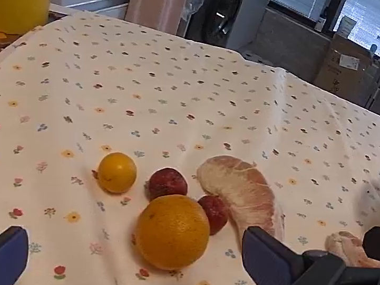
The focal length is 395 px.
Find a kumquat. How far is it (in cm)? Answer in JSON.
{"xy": [117, 173], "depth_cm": 24.5}
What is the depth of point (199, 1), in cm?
148.6
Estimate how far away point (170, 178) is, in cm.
25.0
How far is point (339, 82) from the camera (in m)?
2.25
